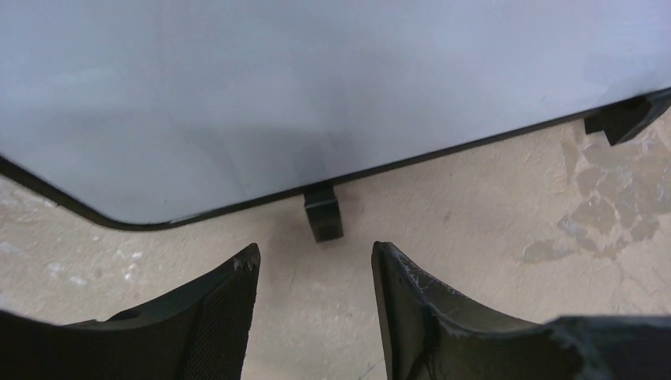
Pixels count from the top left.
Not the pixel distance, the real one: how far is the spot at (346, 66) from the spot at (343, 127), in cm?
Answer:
It's about 2.5 centimeters.
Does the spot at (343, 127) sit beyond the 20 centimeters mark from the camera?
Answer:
no
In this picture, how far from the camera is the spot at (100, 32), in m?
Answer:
Maybe 0.062 meters.
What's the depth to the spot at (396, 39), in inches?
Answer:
Estimated at 3.3 inches.
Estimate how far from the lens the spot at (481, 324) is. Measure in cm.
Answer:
Its depth is about 6.9 centimeters.
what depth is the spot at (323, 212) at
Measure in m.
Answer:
0.137 meters from the camera.
